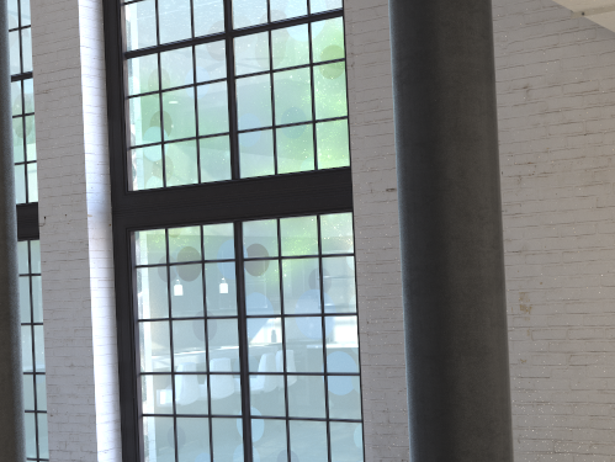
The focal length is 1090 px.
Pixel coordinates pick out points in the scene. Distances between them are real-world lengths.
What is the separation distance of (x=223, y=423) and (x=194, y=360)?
0.54 m

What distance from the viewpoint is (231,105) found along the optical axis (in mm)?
8272

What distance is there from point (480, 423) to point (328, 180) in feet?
9.43

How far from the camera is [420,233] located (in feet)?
17.6

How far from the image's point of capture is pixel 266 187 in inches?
316

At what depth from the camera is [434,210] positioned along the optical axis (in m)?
5.31

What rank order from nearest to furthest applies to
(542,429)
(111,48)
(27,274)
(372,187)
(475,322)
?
(475,322)
(542,429)
(372,187)
(111,48)
(27,274)

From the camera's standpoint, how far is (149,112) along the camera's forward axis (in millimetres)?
8787

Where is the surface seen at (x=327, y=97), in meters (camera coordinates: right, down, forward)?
(0.14, -0.94, 7.80)

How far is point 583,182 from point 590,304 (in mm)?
720

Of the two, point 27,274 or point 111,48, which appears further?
point 27,274

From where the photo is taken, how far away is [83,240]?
28.7 ft

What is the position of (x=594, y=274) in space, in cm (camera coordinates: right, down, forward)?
(168, 25, 629)

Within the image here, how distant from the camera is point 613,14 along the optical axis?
5.53m

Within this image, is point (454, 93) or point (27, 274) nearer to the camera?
point (454, 93)

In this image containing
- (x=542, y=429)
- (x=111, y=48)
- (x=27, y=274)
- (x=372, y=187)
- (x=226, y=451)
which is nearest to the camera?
(x=542, y=429)

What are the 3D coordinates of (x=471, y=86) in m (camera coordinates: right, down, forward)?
(0.81, -0.71, 5.34)

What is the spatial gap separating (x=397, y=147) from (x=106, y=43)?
4169mm

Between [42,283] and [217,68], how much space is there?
229cm

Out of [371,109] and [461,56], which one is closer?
[461,56]

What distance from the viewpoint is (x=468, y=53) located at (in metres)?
5.35

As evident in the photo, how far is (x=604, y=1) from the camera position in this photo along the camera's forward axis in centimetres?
528

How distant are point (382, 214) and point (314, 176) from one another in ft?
2.70
